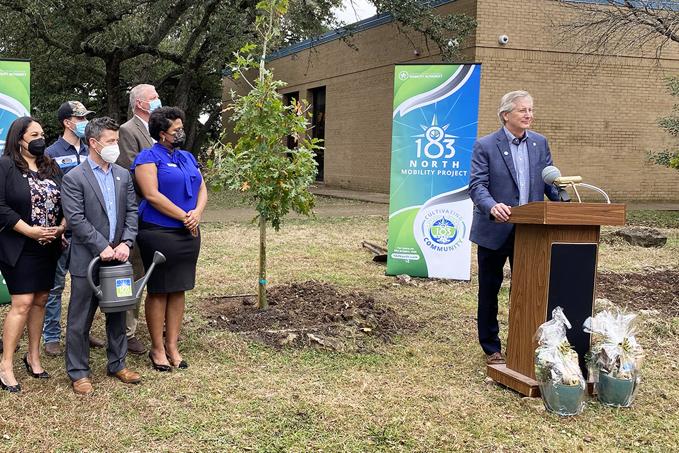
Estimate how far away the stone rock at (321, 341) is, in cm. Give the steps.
Edges: (308, 339), (340, 345)
True size across the line of sight ≈ 26.2 cm
Size in the image = √((340 − 308)² + (345 − 339)²) = 33 px
Focal length ≈ 610 px
Depth = focal length × true size / size in the image = 610 × 26.2 / 33 = 484.3 cm
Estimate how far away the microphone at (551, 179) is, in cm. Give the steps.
Edges: (548, 165), (561, 201)
True size across the line of sight ≈ 25.4 cm
Size in the image = √((561 − 548)² + (201 − 165)²) = 38 px
Depth = focal length × true size / size in the image = 610 × 25.4 / 38 = 407.7 cm
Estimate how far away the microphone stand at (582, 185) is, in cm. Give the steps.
Edges: (560, 184), (611, 202)
True size across the line of sight ≈ 35.9 cm
Size in the image = √((611 − 560)² + (202 − 184)²) = 54 px
Depth = focal length × true size / size in the image = 610 × 35.9 / 54 = 405.5 cm
